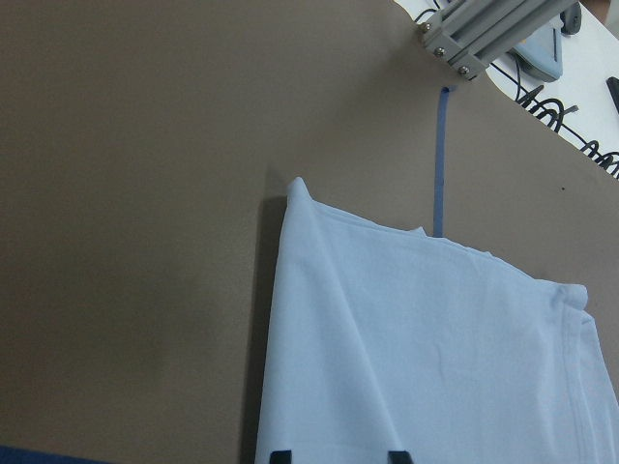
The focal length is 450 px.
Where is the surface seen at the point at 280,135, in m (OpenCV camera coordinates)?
(-0.020, -0.065, 0.295)

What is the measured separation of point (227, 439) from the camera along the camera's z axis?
0.22 meters

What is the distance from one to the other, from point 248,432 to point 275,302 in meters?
0.07

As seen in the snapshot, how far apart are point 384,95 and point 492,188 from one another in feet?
0.45

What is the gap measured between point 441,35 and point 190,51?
23.5cm

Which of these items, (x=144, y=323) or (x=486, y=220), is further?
(x=486, y=220)

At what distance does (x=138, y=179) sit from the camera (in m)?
0.23

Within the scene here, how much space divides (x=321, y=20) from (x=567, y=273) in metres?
0.33

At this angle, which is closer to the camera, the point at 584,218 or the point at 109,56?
the point at 109,56

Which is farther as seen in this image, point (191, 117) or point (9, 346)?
point (191, 117)

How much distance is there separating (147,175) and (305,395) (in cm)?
14.5

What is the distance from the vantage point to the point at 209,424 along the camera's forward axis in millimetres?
214

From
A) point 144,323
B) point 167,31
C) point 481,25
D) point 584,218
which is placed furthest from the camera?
point 584,218

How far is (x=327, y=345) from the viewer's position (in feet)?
0.86

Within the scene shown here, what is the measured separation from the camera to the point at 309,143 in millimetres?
307

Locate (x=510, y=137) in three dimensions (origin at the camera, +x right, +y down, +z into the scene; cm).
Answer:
(20.4, -9.9, 45.9)

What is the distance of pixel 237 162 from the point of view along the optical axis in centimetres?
27.0

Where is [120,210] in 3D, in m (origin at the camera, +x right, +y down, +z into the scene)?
(-0.094, -0.012, 0.224)

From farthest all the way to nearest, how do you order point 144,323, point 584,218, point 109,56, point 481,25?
1. point 584,218
2. point 481,25
3. point 109,56
4. point 144,323

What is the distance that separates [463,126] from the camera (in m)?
0.42

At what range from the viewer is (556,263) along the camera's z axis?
0.43m

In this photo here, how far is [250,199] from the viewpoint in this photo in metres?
0.27

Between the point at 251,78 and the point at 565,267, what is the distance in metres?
0.35
